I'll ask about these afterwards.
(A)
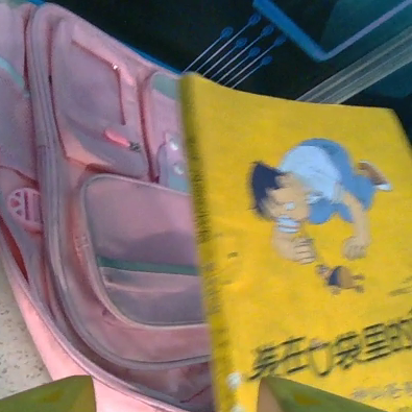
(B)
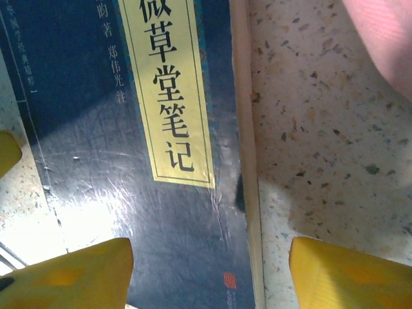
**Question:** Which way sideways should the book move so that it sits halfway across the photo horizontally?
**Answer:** Right

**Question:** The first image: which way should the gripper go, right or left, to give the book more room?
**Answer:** Left

